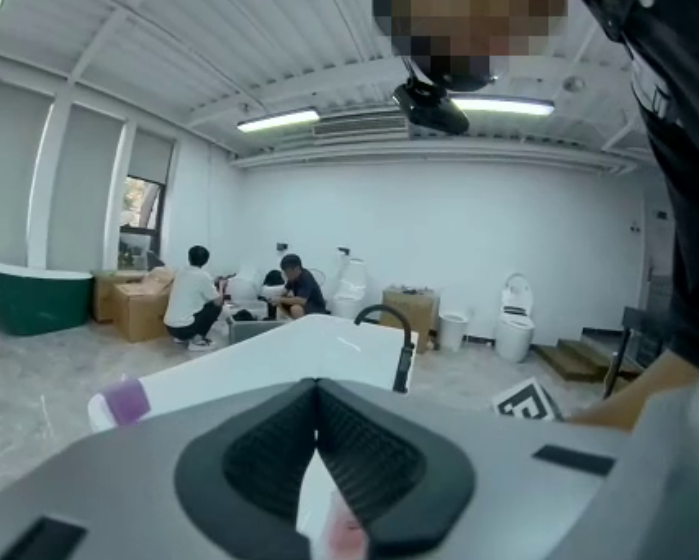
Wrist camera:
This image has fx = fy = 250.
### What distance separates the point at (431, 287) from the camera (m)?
3.46 m

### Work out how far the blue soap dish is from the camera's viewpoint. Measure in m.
No blue soap dish in this image

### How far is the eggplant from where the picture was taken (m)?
No eggplant in view

